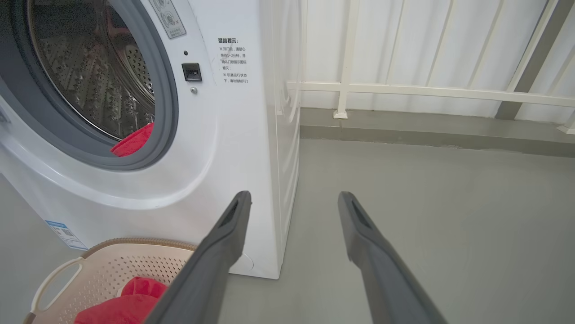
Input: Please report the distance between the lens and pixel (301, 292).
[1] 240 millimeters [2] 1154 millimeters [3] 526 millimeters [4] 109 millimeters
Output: 3
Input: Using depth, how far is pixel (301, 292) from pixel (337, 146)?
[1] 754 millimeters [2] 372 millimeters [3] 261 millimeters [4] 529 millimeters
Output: 1
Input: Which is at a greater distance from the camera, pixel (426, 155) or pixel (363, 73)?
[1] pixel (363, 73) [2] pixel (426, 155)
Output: 1
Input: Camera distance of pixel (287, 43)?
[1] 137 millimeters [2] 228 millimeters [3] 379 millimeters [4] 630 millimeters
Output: 3
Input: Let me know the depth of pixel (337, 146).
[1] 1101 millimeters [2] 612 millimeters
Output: 1
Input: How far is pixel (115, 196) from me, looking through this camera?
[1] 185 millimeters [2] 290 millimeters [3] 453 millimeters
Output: 3
